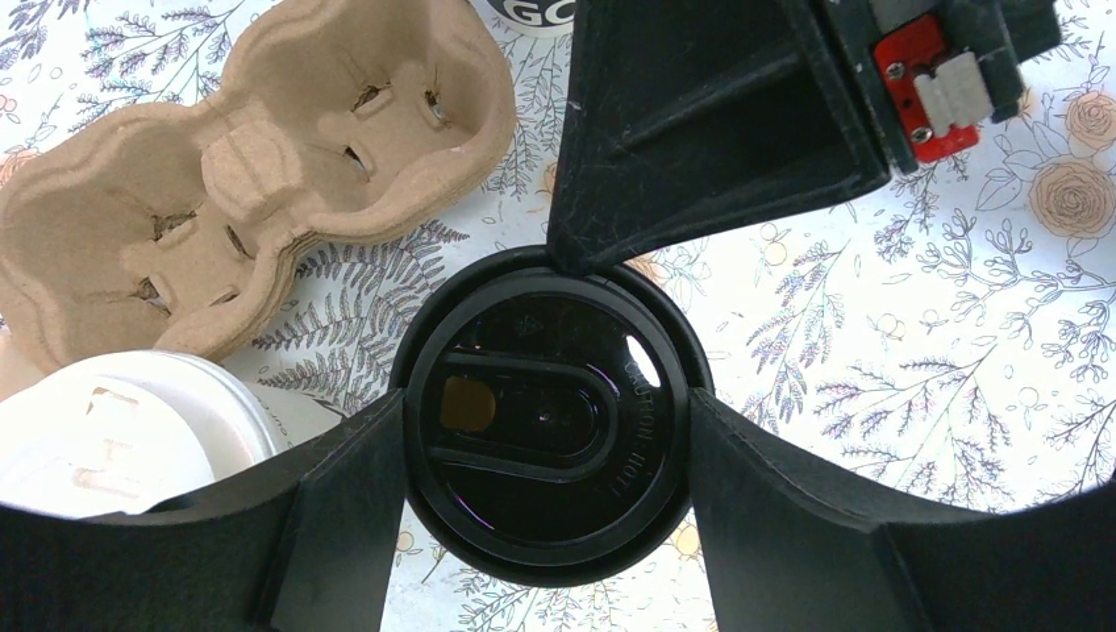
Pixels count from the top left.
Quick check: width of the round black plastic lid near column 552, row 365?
It measures about 6.9 centimeters.
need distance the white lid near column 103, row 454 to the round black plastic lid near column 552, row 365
Approximately 11.8 centimeters.
